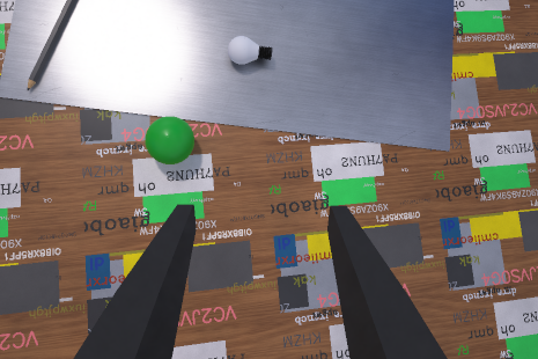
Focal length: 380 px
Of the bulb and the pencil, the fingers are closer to the bulb.
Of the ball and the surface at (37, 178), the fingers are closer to the ball.
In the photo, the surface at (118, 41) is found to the left of the gripper.
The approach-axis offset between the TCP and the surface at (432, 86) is 26 cm.
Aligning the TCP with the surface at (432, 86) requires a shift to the right.
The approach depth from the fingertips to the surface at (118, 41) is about 25 cm.
